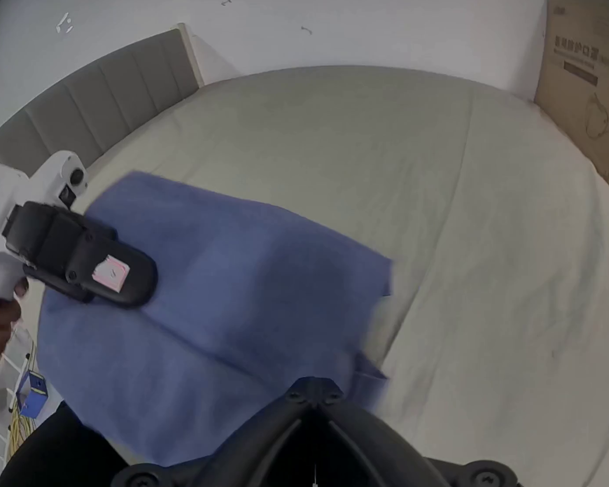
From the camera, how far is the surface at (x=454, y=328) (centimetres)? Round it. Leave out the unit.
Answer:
15
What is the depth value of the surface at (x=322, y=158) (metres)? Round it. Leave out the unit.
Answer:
0.31
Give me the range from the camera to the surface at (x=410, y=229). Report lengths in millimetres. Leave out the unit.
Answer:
214
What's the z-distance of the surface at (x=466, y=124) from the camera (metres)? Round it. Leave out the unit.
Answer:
0.37
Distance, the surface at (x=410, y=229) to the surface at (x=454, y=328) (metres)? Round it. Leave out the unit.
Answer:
0.10
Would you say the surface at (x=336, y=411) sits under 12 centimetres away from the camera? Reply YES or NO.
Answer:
YES
